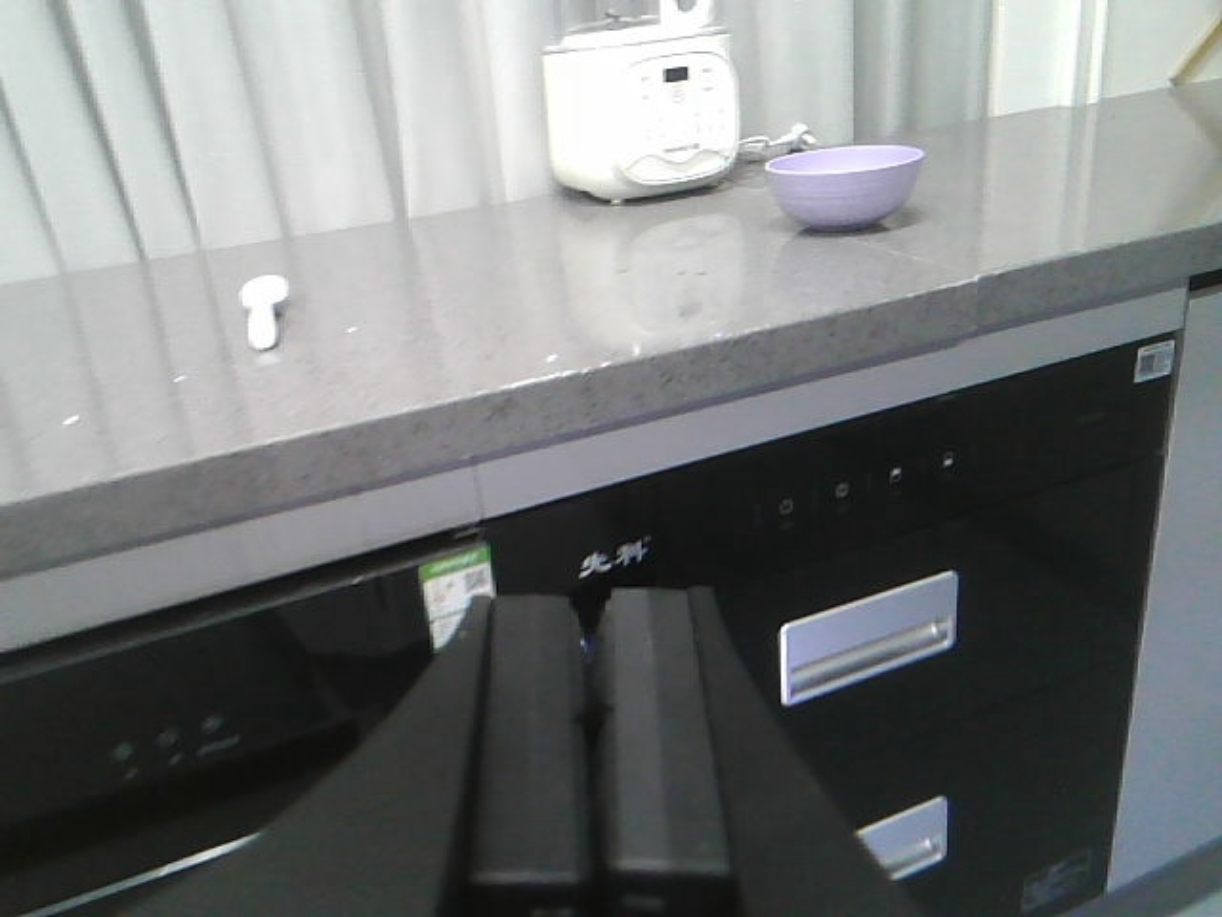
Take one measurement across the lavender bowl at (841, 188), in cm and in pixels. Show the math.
Actual size: about 11.7 cm
Opposite edges: (772, 188), (911, 188)
Size in the image = 911 - 772 = 139 px
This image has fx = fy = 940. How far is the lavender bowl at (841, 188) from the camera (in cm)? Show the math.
Depth = focal length * actual size / size in the image = 940 * 11.7 / 139 = 79.1 cm
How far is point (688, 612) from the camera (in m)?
0.110
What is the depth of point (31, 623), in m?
0.538
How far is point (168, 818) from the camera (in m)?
0.596
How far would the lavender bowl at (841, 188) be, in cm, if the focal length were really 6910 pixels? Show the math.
Depth = focal length * actual size / size in the image = 6910 * 11.7 / 139 = 581.6 cm
